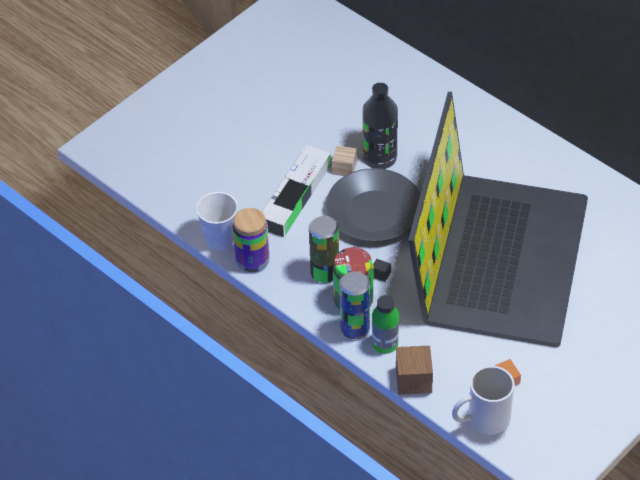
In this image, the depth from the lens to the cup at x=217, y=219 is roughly 3.4 metres.
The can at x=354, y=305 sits 3.1 metres from the camera.
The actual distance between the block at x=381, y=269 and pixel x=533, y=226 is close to 0.3 metres.
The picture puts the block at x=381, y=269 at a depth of 3.3 metres.
